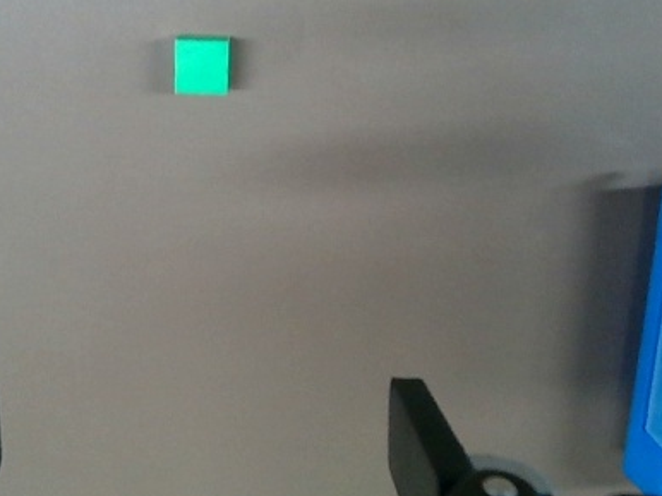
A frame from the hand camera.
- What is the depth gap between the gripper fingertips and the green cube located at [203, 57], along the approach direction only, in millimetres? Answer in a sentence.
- The remaining forward travel before the fingers are even with the green cube located at [203, 57] is 283 millimetres.
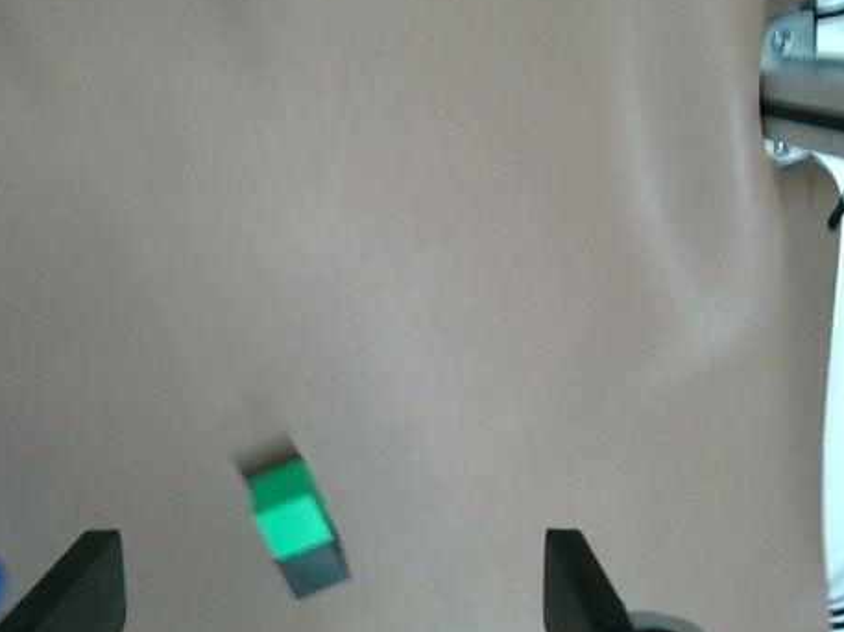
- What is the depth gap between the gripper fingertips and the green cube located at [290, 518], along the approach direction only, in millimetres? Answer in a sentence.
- The remaining forward travel before the fingers are even with the green cube located at [290, 518] is 224 millimetres.
